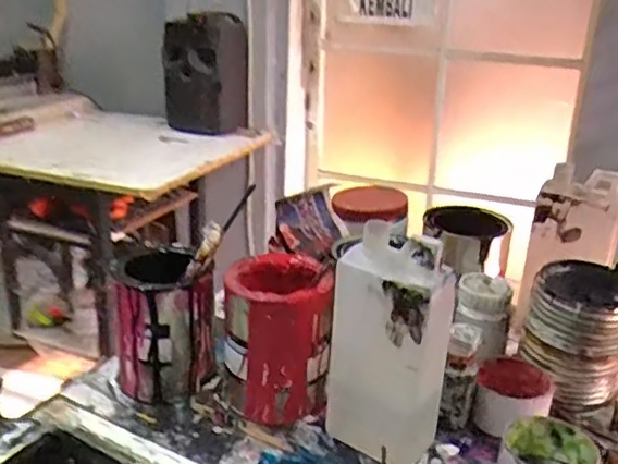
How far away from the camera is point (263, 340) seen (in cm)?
63.5

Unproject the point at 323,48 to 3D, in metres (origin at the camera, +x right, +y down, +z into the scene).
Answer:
(0.049, -0.612, 2.209)

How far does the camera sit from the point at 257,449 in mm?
658

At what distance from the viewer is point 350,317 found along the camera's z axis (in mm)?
598

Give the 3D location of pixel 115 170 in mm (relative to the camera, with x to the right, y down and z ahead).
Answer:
(-509, -162, 1744)

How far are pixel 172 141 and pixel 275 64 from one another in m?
0.442

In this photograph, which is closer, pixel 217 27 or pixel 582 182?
pixel 582 182

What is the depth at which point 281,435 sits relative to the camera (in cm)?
66.7

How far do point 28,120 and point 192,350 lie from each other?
166.9cm

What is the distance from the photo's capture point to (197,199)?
2.091 m

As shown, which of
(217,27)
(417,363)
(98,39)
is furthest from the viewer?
(98,39)

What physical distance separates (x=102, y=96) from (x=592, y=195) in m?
1.854

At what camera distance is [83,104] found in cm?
232.7

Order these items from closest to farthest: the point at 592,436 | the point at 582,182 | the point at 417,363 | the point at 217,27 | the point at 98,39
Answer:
the point at 417,363 < the point at 592,436 < the point at 582,182 < the point at 217,27 < the point at 98,39

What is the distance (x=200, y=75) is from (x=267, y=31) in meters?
0.284

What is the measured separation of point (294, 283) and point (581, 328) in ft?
0.967

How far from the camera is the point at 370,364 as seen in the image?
1.980 feet

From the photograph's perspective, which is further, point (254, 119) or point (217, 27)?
point (254, 119)

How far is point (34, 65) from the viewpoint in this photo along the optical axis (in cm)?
230.2

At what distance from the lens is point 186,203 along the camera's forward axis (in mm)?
2067

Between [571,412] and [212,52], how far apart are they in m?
1.535

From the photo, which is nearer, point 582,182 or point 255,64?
point 582,182

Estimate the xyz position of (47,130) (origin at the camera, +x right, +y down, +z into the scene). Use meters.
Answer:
(-0.831, -0.323, 2.103)
